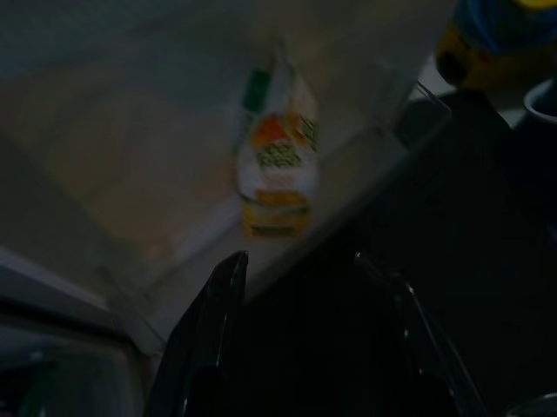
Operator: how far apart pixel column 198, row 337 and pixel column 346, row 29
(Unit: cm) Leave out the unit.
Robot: 23.0
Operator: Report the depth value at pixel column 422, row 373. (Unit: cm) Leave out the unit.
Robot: 7.2
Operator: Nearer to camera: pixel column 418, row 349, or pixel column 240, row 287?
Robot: pixel column 418, row 349
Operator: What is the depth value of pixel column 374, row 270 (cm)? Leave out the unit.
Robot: 10.3
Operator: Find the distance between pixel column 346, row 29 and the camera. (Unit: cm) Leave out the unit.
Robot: 24.0
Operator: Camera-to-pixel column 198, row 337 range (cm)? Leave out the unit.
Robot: 7.6
